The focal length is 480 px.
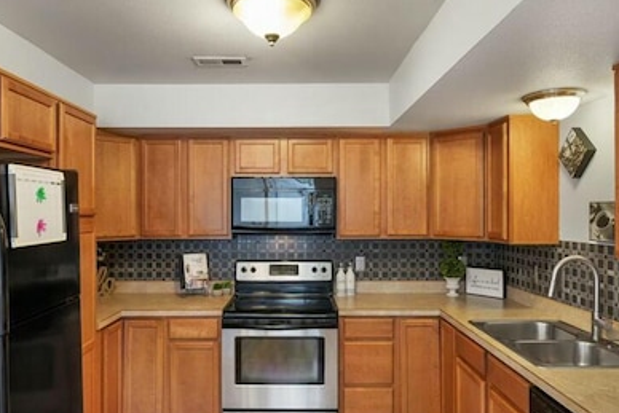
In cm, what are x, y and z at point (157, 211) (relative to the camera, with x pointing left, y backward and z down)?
(114, -355, 4)

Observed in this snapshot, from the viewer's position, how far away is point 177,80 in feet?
10.6

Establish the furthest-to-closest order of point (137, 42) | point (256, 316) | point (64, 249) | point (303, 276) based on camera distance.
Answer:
1. point (303, 276)
2. point (256, 316)
3. point (137, 42)
4. point (64, 249)

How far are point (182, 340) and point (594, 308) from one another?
8.01 ft

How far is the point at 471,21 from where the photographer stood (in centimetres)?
175

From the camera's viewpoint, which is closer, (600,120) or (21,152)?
(21,152)

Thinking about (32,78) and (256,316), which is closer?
(32,78)

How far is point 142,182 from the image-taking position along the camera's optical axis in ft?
11.7

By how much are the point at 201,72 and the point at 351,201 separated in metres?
1.40

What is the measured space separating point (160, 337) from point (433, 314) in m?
1.84

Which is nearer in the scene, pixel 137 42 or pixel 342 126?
pixel 137 42

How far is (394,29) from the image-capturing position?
2364 millimetres

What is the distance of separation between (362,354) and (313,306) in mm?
463

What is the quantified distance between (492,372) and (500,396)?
133mm

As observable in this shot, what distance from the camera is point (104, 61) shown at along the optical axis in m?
2.84

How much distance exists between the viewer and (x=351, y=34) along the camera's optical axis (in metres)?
2.42

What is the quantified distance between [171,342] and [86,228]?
1008 mm

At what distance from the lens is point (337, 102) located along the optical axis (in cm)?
334

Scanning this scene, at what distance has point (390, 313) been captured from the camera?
320 cm

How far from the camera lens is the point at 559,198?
297 centimetres

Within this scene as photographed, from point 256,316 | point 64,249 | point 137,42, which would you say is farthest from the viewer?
point 256,316

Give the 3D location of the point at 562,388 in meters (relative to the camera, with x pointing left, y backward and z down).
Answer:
(-0.90, -1.73, 0.65)

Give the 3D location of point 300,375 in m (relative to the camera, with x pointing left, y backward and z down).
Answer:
(0.06, -3.13, 1.11)
